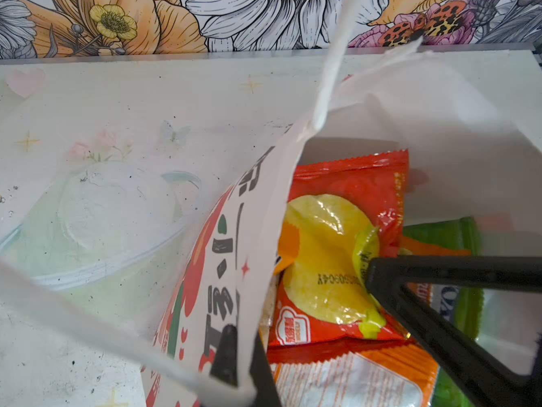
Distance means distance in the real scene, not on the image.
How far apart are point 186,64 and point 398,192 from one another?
15.55 inches

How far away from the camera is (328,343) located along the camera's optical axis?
14.2 cm

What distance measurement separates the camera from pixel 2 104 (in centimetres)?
33.7

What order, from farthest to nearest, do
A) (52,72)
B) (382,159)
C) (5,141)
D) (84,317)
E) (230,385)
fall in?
(52,72) > (5,141) > (84,317) > (382,159) > (230,385)

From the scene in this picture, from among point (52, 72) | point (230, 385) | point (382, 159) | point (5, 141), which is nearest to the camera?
point (230, 385)

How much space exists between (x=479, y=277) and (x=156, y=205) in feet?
1.085

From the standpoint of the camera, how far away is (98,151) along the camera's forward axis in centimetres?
35.0

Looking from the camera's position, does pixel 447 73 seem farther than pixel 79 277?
No

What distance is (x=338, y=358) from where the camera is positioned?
0.147 metres

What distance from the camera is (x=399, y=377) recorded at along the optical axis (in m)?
0.144

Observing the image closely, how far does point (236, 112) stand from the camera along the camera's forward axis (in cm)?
41.1

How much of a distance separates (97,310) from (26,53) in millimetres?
384

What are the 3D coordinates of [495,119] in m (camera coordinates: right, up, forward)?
(0.093, 0.033, 0.124)

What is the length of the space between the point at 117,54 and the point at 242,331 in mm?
490

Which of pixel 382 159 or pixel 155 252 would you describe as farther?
pixel 155 252

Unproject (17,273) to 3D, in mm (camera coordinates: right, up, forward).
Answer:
(-291, -76, 288)

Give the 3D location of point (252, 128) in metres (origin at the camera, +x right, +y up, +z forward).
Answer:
(-0.031, 0.108, 0.410)

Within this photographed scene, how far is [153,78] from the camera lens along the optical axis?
0.398 meters

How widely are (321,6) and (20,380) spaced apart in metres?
0.594

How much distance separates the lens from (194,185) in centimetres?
36.8

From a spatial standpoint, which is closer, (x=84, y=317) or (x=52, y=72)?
(x=84, y=317)

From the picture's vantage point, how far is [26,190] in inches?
12.50

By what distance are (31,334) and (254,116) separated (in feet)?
1.238
